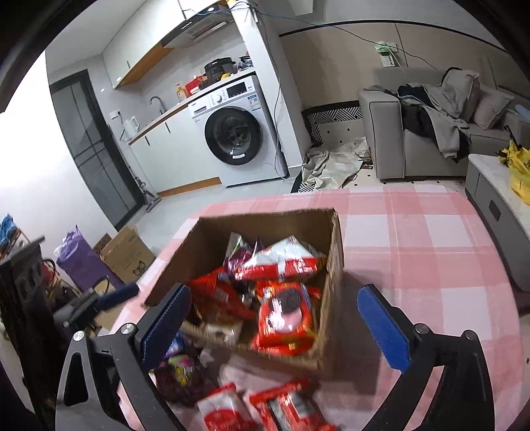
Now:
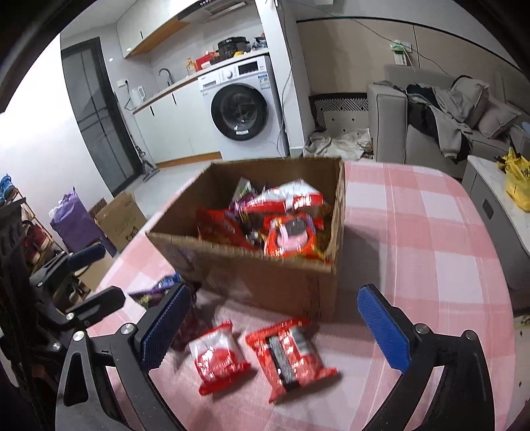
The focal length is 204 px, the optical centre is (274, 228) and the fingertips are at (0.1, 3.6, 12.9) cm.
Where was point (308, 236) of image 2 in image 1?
[302, 313]
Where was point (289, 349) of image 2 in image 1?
[289, 413]
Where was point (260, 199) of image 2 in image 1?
[251, 264]
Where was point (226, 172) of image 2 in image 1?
[216, 227]
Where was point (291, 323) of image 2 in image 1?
[290, 387]
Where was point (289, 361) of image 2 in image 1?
[289, 423]
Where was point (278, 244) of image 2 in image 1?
[271, 323]
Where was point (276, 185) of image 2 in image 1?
[267, 245]
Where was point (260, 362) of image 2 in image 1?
[263, 422]
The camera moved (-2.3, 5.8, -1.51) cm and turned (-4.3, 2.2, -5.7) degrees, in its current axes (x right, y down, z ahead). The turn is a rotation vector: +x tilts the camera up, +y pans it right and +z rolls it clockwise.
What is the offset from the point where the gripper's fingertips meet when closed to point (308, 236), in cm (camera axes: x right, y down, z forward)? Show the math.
In image 1: (302, 313)
Lens distortion: too large to triangulate
Depth by eye: about 19.7 cm
Right of the camera = (x - centre x) * depth / focal length = (308 - 274) * 19.7 / 204 = 3.3 cm
Down from the camera = (y - centre y) * depth / focal length = (236 - 228) * 19.7 / 204 = 0.8 cm
From the fingertips = (right, down, depth) - fingertips = (3.3, 0.8, 19.7) - (0.1, 3.6, 12.9) = (3.2, -2.8, 6.8) cm
Between the fingers? no
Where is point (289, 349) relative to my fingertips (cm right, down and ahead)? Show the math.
In image 1: (289, 413)
Lens distortion: too large to triangulate
Depth by eye: about 17.0 cm
Right of the camera: about 1.5 cm
Down from the camera: about 11.5 cm
From the fingertips = (right, down, depth) - fingertips = (1.5, 11.5, 17.0) - (0.1, 3.6, 12.9) = (1.4, 7.9, 4.1) cm
Between the fingers? no
